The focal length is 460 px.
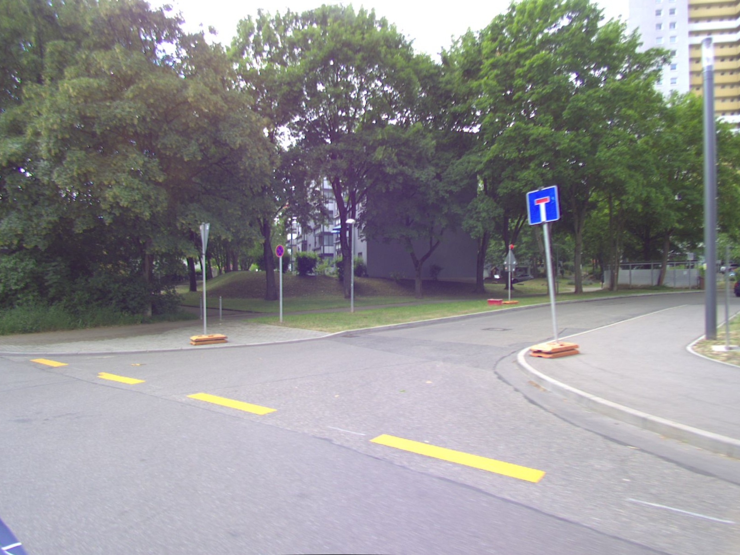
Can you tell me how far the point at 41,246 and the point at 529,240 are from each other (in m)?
59.4

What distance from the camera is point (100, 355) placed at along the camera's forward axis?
982cm

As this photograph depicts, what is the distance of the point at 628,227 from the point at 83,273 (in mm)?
44579

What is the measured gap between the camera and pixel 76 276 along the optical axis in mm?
18274

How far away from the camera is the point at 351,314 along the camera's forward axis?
1944 centimetres

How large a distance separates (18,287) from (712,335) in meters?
20.3

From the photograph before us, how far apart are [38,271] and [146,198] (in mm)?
5601

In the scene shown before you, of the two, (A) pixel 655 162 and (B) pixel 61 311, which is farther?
(A) pixel 655 162

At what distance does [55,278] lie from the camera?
15.8m

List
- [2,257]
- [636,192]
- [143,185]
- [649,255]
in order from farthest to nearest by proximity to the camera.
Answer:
[649,255] > [636,192] > [2,257] > [143,185]

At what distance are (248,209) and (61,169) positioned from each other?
957 centimetres

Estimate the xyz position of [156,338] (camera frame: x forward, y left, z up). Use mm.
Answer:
(12287, 5848, -1630)

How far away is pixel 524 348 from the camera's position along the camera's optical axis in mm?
10334

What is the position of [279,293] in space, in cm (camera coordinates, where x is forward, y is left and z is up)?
(3732, 742, -126)

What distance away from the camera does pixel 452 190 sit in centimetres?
3223

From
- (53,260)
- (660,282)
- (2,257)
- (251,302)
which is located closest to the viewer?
(2,257)

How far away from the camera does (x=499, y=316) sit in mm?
18948

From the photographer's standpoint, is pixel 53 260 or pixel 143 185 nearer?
pixel 143 185

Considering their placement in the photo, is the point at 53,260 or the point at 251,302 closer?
the point at 53,260

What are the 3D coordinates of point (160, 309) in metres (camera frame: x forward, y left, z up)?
(18.67, 8.74, -1.29)

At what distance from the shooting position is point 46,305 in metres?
16.2

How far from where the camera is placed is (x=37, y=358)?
9584mm

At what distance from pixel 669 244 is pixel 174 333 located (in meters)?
39.7
